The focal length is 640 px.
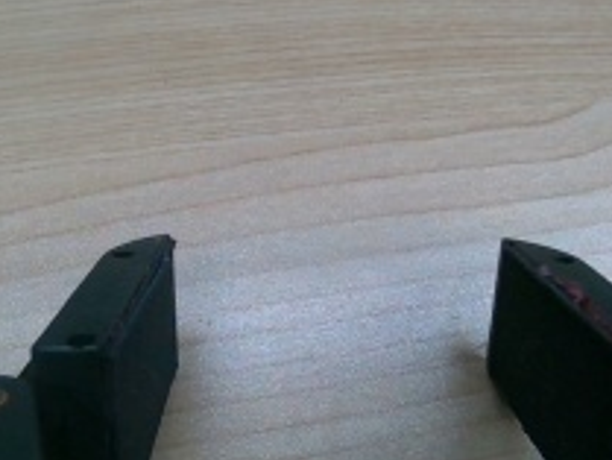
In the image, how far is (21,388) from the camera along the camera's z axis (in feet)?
0.212

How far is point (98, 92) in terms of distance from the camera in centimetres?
13.9

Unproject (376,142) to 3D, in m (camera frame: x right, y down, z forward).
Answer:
(0.015, -0.018, 0.135)

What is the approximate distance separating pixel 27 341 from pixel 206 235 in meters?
0.037

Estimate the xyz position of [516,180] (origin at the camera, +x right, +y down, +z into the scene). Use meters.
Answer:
(0.042, -0.010, 0.131)

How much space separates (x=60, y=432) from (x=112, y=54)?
0.102 m

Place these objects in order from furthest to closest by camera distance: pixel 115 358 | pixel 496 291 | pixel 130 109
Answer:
pixel 130 109
pixel 496 291
pixel 115 358

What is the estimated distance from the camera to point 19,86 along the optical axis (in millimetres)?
139

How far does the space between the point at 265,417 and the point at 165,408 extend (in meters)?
0.016

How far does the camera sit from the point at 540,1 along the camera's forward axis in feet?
0.528

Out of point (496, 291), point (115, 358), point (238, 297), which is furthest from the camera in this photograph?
point (238, 297)

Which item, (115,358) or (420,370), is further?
(420,370)

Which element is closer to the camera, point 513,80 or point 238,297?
point 238,297

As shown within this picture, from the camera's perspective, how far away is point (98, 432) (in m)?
0.067

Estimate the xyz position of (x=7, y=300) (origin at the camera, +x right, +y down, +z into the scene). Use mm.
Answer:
(-54, 13, 111)

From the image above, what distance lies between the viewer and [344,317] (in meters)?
0.113

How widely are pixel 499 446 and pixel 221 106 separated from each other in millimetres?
87

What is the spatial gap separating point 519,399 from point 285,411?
3.6cm

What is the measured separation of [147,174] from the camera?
12.8cm

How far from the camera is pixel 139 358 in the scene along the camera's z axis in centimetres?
7.5

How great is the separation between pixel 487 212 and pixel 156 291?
0.071 m

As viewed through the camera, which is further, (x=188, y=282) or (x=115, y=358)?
(x=188, y=282)

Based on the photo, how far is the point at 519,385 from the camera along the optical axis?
0.088m
